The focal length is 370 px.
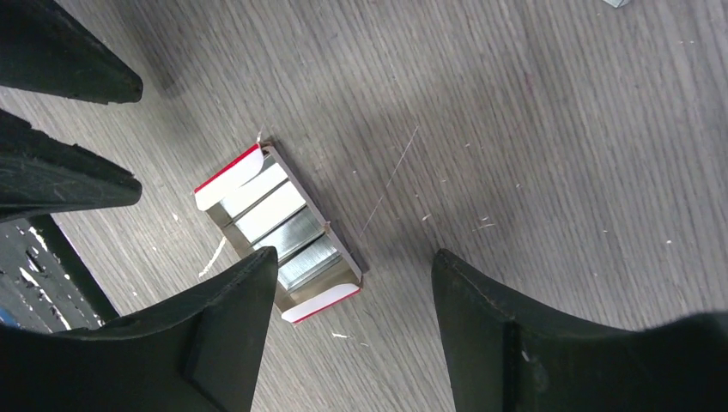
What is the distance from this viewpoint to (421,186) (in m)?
0.142

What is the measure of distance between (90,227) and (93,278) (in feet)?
0.109

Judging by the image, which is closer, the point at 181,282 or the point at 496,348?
the point at 496,348

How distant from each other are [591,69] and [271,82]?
0.110 metres

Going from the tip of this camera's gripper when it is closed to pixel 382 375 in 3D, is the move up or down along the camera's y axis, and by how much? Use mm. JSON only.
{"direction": "down", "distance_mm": 61}

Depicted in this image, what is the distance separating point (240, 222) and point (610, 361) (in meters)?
0.144

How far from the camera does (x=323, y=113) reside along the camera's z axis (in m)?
0.141

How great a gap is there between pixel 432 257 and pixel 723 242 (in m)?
0.100

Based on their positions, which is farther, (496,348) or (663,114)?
(663,114)

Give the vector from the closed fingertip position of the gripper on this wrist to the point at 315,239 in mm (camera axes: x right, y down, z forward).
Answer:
(-16, -6, 8)

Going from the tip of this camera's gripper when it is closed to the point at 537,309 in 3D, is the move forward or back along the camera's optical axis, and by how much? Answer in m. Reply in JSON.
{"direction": "back", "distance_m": 0.065}

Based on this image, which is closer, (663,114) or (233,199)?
(663,114)

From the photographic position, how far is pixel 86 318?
206 millimetres

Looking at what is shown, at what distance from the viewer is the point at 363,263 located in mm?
159

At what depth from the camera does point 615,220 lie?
0.433 ft

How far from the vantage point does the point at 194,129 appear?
153mm

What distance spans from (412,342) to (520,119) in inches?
4.11

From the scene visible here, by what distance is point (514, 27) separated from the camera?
119mm

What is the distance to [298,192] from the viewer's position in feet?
0.498

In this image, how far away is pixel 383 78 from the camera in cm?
13.2

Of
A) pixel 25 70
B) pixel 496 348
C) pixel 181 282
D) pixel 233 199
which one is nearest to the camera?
pixel 496 348

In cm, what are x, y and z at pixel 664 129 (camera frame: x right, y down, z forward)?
(9.9, -2.7, 12.0)

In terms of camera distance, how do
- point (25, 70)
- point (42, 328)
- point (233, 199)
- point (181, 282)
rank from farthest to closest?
point (42, 328) > point (181, 282) > point (233, 199) > point (25, 70)

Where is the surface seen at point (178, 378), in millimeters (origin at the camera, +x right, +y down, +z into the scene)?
(-34, 32, 70)

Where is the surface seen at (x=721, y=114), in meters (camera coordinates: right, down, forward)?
(0.113, -0.030, 0.115)

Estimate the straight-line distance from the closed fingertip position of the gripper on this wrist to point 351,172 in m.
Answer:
0.033

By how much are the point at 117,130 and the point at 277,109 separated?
0.252 feet
